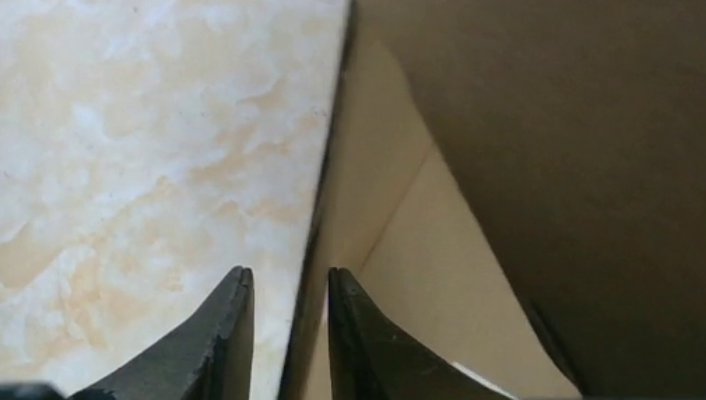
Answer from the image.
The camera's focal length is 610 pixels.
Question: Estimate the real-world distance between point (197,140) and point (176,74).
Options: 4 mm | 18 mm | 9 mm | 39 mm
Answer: 39 mm

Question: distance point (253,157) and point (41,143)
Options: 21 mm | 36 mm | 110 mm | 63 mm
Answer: 110 mm

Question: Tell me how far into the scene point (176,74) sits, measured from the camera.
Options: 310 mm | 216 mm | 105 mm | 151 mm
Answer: 310 mm

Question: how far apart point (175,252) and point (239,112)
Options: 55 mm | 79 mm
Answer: 79 mm

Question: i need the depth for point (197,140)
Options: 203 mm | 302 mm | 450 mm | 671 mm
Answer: 302 mm

